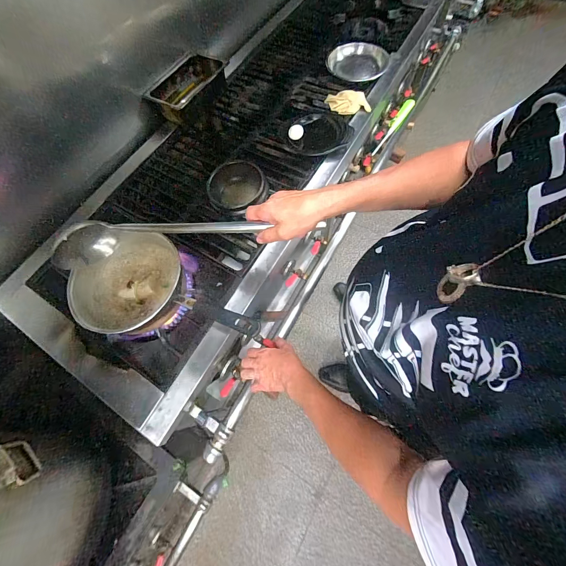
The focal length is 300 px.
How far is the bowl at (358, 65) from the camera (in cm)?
102.9
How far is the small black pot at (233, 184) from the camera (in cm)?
80.2
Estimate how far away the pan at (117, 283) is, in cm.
66.3
